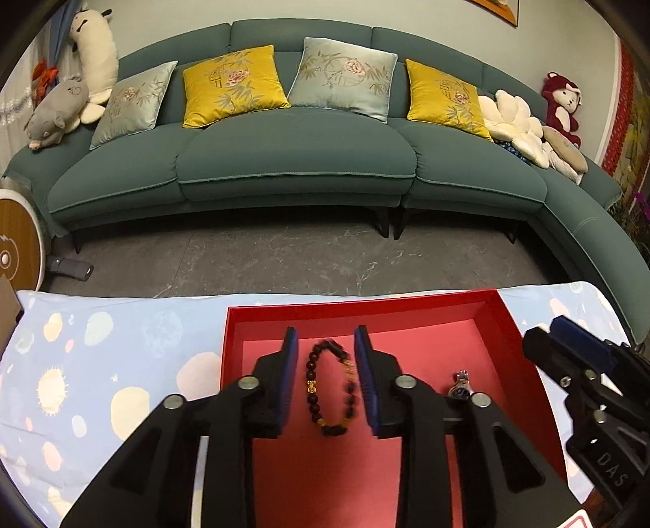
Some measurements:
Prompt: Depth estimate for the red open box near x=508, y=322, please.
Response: The distance from the camera to the red open box near x=508, y=322 comes out to 18.3cm.

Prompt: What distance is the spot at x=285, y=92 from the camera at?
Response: In camera coordinates, the spot at x=285, y=92 has a depth of 84.1cm.

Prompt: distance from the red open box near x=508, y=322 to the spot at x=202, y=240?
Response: The Euclidean distance from the red open box near x=508, y=322 to the spot at x=202, y=240 measures 94.1cm.

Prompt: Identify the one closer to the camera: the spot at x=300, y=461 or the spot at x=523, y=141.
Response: The nearer to the camera, of the spot at x=300, y=461 and the spot at x=523, y=141, is the spot at x=300, y=461.

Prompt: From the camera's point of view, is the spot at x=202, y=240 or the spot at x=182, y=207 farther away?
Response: Out of the spot at x=182, y=207 and the spot at x=202, y=240, the one further from the camera is the spot at x=202, y=240.

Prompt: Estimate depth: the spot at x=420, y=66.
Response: The spot at x=420, y=66 appears at a camera distance of 83.6cm.

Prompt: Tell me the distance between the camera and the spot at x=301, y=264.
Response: The estimated depth of the spot at x=301, y=264 from the camera is 81.6cm.

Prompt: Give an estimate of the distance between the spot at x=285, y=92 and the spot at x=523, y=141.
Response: The vector from the spot at x=285, y=92 to the spot at x=523, y=141 has a length of 111.5cm.

